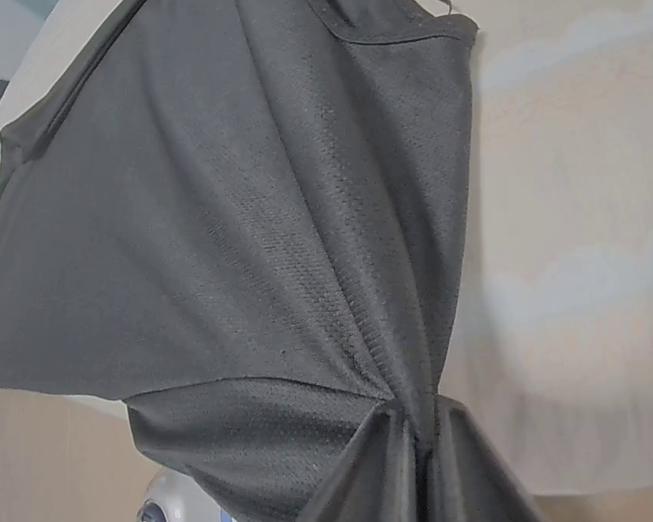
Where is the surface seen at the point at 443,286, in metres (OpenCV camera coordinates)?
(0.032, 0.008, 0.105)

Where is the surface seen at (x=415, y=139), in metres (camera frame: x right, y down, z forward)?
(0.027, -0.038, 0.118)

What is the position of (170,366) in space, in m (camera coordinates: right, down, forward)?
(-0.067, 0.045, 0.167)

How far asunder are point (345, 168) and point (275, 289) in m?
0.047

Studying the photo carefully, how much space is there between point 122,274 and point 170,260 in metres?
0.046

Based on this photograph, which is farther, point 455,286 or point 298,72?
point 298,72

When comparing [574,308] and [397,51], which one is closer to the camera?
[574,308]

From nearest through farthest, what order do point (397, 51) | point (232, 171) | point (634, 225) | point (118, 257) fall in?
1. point (634, 225)
2. point (397, 51)
3. point (232, 171)
4. point (118, 257)

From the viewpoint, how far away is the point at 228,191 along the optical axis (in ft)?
0.536

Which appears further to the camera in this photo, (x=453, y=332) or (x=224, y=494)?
(x=224, y=494)

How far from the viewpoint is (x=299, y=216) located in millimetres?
135

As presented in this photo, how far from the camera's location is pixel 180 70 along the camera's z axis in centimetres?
22.3

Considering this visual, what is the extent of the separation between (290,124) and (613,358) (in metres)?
0.124

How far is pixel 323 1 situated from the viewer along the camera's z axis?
158 millimetres

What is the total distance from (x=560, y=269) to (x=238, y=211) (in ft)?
0.384

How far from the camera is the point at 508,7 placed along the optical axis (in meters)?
0.115

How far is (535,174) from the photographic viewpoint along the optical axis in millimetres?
100

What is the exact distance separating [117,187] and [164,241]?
0.076m

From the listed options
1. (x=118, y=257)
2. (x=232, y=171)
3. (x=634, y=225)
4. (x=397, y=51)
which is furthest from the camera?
(x=118, y=257)

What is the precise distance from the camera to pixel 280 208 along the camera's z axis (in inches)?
5.58

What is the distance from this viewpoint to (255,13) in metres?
0.170

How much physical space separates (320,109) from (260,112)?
0.045 m

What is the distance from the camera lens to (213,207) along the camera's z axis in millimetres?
167
